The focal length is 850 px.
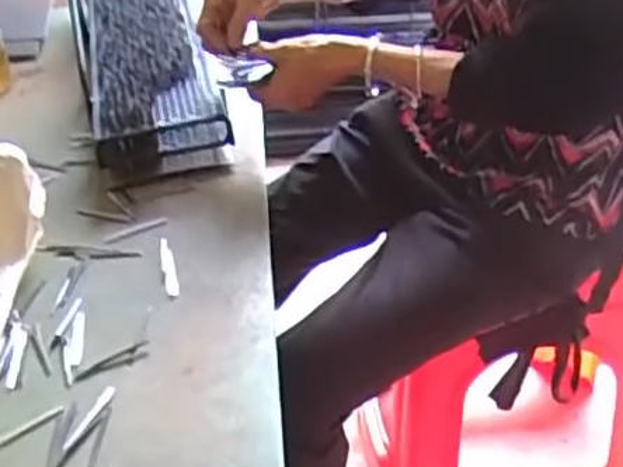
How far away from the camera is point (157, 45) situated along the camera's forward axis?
1088 millimetres

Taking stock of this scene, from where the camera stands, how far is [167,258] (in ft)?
2.693

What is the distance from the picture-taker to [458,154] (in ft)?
2.953

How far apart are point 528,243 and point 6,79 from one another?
0.814 meters

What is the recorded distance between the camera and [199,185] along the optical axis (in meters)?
0.955

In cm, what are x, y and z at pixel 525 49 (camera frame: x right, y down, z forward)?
(20.9, -17.9, 84.8)

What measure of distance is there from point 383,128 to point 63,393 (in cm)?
58.0

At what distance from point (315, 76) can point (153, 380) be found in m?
0.378

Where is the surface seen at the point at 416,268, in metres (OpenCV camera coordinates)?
(0.105, 0.036, 0.860)

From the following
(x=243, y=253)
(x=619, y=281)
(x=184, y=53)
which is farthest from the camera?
(x=184, y=53)

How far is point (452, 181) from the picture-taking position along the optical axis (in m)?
0.928

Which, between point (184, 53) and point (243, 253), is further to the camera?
point (184, 53)

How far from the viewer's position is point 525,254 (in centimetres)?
86.1

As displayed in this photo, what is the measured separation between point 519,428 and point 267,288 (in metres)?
0.787

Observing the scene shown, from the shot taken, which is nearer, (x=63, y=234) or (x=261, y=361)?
(x=261, y=361)

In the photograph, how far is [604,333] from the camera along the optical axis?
1.040 metres

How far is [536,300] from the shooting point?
2.966 feet

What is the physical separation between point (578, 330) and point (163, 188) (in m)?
0.506

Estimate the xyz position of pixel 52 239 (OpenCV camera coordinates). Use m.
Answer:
(-0.264, 0.006, 0.862)

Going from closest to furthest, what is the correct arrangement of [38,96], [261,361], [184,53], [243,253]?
[261,361], [243,253], [184,53], [38,96]

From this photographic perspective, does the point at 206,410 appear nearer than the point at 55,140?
Yes

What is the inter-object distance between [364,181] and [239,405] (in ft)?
1.542

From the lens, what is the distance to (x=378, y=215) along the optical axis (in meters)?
1.073
